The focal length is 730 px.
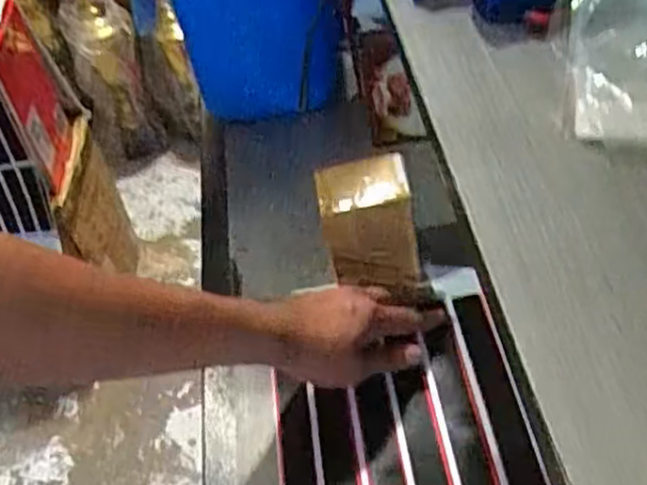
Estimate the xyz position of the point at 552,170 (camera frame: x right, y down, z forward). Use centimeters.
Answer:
(11.5, -3.5, 36.4)

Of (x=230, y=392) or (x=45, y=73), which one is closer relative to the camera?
(x=230, y=392)

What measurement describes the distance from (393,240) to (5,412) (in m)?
1.382

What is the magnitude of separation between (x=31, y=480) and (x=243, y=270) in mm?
1049

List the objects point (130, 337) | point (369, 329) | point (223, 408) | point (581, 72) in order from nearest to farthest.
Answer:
point (581, 72) < point (130, 337) < point (369, 329) < point (223, 408)

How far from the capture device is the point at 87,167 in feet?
6.161

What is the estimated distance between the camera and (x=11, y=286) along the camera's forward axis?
0.417 meters

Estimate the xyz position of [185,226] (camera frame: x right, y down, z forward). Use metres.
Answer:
(-0.404, -0.042, 2.183)

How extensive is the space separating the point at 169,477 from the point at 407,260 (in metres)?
1.031

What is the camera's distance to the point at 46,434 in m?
1.644

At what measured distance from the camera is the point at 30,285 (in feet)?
1.388

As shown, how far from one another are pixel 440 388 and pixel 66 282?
1.086 ft

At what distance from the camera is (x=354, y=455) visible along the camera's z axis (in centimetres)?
56.5

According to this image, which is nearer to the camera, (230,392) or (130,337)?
(130,337)

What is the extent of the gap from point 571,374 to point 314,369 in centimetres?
27.8

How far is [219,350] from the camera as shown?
0.528 m

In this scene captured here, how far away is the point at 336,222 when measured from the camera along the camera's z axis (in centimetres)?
65.7

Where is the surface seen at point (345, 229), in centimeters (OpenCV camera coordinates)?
(2.0, -1.1, 66.0)

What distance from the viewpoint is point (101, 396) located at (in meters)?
1.679

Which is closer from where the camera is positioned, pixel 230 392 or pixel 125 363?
pixel 125 363

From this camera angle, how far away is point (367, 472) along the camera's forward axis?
56.4 cm

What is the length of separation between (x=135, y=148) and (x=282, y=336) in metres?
2.046

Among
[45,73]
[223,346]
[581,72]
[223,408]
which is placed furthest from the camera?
[45,73]
